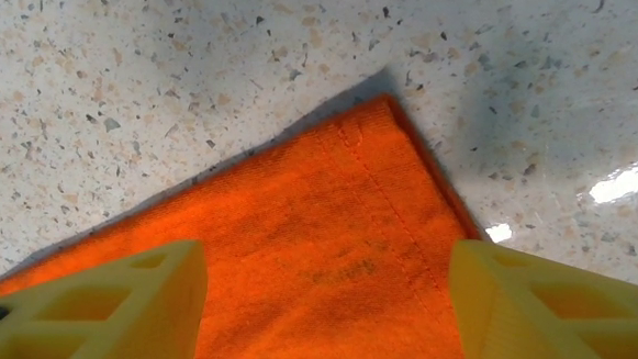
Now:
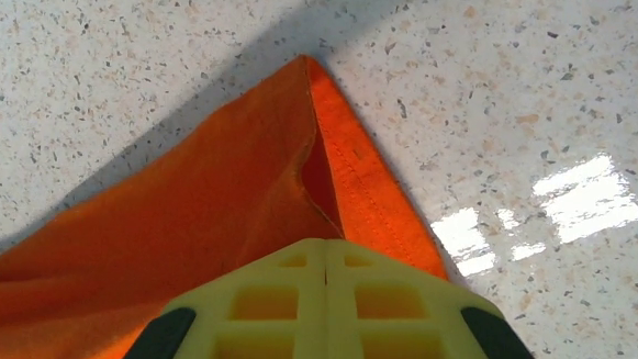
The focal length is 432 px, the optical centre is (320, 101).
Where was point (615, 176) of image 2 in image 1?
out of view
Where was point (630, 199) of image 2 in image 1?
out of view
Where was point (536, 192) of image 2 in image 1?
out of view
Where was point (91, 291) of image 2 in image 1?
out of view
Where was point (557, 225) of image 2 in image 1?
out of view
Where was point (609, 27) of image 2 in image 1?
out of view
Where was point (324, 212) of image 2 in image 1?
moved
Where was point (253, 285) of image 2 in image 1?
on the gripper
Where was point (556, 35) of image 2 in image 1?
out of view
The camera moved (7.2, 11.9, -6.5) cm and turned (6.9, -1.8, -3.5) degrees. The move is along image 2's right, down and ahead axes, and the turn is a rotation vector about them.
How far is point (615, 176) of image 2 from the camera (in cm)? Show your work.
In image 1: out of view, so can't triangulate
Depth ≈ 15.1 cm
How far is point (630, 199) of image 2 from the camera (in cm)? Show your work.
In image 1: out of view, so can't triangulate
Depth ≈ 15.2 cm
